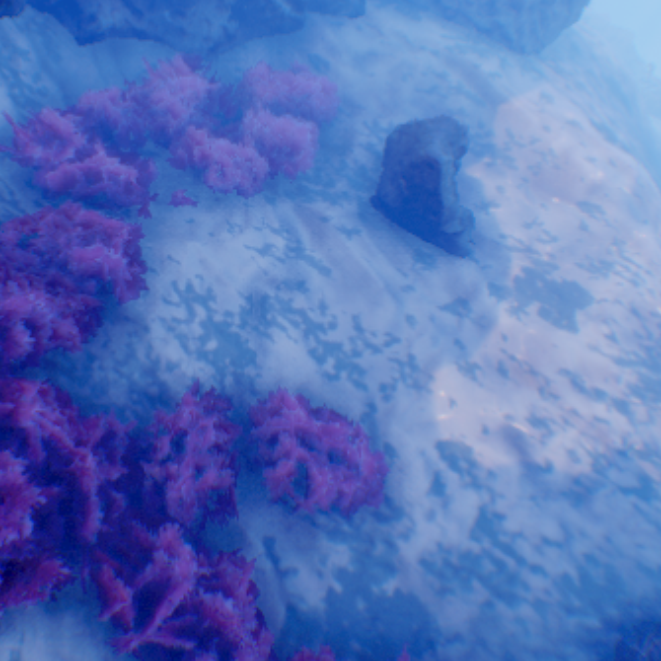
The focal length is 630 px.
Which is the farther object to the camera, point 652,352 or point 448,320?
point 652,352

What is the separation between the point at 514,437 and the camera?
840 cm

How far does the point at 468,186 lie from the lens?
11119mm

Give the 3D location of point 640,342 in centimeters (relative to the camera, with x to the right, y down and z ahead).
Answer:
(440, 6, 1007)

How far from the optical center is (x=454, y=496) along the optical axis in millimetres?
7827

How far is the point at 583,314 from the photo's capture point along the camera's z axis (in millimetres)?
10020

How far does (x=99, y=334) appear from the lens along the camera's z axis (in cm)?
673

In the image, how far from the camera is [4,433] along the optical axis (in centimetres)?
537

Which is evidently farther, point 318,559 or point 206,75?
point 206,75

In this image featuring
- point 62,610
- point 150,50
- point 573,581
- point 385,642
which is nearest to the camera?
point 62,610

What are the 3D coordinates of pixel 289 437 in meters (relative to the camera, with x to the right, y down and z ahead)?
(-0.49, 1.10, 7.06)

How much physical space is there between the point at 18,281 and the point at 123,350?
1511 mm

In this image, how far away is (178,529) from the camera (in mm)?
6077

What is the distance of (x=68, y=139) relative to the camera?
7.64 metres

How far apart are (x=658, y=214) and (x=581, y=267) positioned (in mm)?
2618

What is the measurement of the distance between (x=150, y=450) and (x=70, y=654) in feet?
6.15

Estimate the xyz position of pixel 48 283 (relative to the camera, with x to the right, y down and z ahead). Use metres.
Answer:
(-2.97, -0.50, 6.27)

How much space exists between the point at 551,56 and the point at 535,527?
1269 centimetres

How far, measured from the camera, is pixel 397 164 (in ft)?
31.2

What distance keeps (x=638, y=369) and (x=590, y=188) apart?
3624 mm

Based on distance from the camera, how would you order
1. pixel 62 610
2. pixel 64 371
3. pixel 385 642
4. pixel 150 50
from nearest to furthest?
pixel 62 610 < pixel 64 371 < pixel 385 642 < pixel 150 50

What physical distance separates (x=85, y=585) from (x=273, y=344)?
3678mm

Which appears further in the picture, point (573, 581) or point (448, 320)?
point (448, 320)
